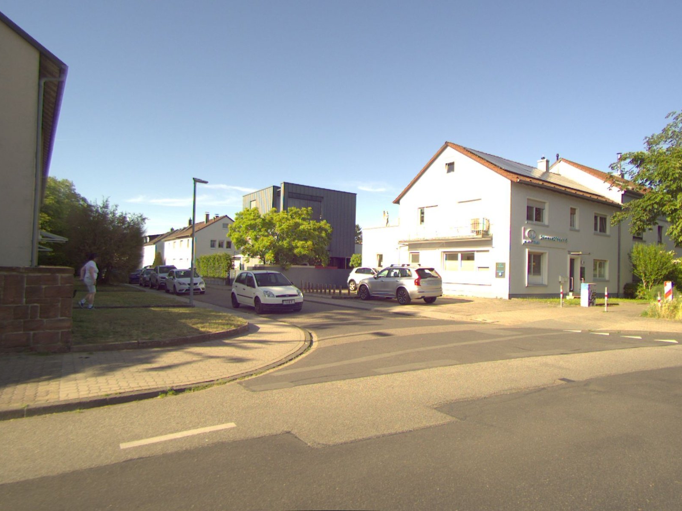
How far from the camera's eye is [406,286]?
63.6 feet

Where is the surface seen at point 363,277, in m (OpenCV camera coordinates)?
(1.16, 1.07, 21.86)

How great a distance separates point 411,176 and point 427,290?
10919 millimetres

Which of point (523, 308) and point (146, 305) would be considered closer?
point (146, 305)

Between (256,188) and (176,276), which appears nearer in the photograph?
(176,276)

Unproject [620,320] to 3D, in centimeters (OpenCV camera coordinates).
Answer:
(912, 204, 1383)

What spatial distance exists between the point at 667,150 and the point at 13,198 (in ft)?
79.0

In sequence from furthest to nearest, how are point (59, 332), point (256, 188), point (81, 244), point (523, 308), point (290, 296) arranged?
point (256, 188), point (81, 244), point (523, 308), point (290, 296), point (59, 332)

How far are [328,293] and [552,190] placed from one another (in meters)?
14.3

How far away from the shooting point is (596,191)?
30.7 m

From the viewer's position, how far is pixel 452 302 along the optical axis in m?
19.0

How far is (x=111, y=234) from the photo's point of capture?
23.8 meters

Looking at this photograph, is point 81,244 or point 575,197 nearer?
point 81,244

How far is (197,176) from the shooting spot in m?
15.7

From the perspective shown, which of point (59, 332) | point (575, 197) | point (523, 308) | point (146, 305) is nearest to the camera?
point (59, 332)

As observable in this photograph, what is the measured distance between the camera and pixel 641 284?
29.5 meters

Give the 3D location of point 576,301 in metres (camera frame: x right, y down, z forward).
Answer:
(11.27, 2.12, 20.27)

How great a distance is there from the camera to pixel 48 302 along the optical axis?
21.7 feet

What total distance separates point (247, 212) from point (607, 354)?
27074 mm

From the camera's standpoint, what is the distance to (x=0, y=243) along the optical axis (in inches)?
459

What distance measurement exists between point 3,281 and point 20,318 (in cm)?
59

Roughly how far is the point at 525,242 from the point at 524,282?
2.11 meters

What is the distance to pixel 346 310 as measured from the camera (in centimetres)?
1495
